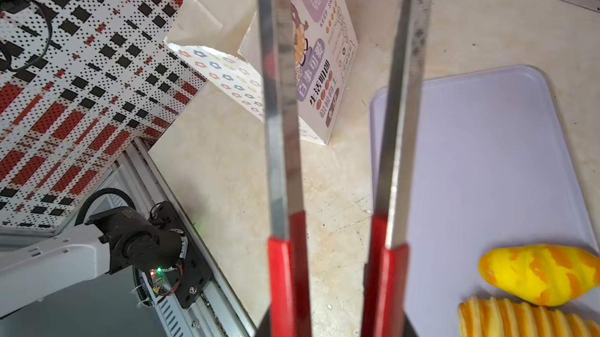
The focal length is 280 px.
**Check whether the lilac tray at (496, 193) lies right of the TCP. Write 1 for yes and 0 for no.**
1

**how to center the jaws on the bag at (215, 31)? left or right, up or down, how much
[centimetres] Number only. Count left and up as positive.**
(15, 4)

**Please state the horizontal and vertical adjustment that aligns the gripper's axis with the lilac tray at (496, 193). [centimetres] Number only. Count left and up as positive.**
(-23, -16)

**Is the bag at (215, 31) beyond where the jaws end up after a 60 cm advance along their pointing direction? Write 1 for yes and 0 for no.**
0

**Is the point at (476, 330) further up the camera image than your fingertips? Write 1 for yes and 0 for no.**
0

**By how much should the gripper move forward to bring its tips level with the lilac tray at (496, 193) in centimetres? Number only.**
25

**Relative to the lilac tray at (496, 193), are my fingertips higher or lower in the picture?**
lower

